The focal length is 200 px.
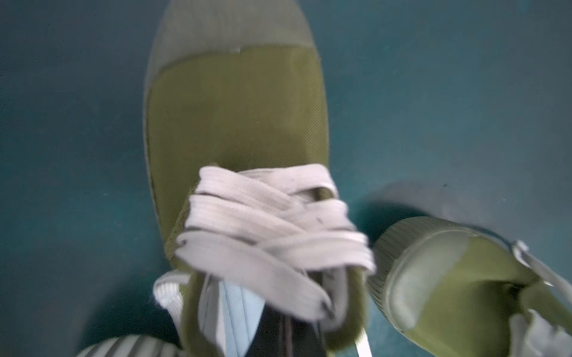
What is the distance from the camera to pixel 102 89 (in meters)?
0.118

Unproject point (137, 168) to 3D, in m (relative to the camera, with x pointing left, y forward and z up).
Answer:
(0.093, 0.128, 0.003)

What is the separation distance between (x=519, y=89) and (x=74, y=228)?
37.6 cm

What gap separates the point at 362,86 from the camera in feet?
0.505

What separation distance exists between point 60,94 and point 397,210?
0.248 metres

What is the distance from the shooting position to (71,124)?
0.117m

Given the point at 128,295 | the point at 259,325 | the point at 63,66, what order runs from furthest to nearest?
the point at 128,295 → the point at 63,66 → the point at 259,325

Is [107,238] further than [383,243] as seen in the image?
No

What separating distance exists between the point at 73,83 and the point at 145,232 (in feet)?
0.303

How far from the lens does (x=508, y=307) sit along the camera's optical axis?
143 millimetres

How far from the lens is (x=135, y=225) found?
13.2 centimetres

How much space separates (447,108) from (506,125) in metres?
0.075

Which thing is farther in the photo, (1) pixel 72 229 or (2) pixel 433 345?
(2) pixel 433 345

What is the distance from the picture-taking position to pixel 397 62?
0.158 meters

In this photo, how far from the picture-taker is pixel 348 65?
5.87 inches

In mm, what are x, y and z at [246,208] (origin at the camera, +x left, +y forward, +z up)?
(12, 67, -11)

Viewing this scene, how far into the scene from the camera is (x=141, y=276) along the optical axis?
13.7 cm
